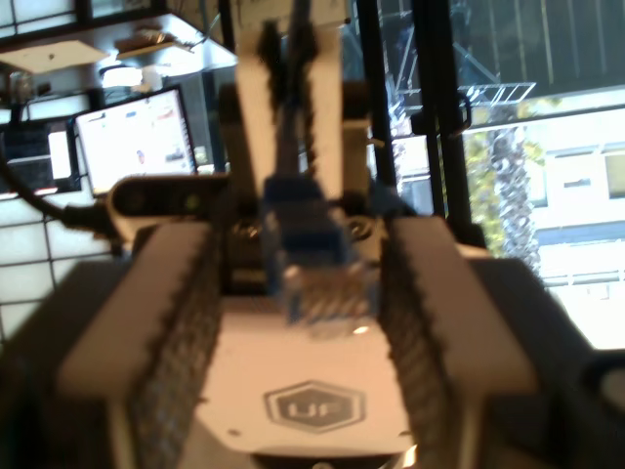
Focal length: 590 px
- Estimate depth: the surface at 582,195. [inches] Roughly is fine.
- About 112in.
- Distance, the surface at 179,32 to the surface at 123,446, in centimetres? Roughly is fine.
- approx 167cm
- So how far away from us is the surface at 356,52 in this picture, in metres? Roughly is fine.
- The camera is 2.43m from the surface at 356,52.
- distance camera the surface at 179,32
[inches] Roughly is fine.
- It's about 63in away.
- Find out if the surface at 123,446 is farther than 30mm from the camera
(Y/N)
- Y.
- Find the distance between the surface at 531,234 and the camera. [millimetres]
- It's 2897mm away.
